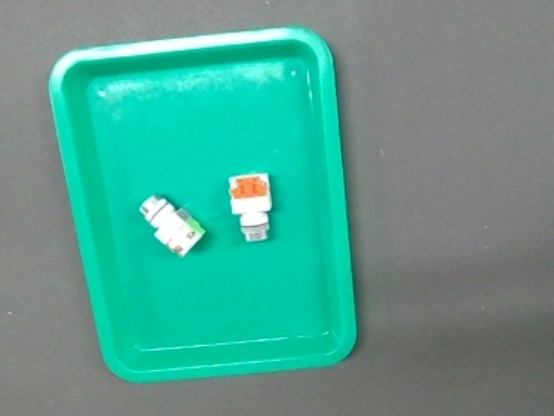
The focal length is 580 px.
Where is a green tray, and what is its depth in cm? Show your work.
Location: (168, 118)
Edges: (187, 38), (221, 374)
Size in pixels = √((221 − 187)² + (374 − 38)²) = 338 px
Physical size ≈ 32.9 cm
Depth = focal length × physical size ÷ size in pixels = 580 × 32.9 ÷ 338 = 56.5 cm
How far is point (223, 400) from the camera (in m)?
0.636
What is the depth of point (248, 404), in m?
0.638
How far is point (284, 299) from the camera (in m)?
0.606
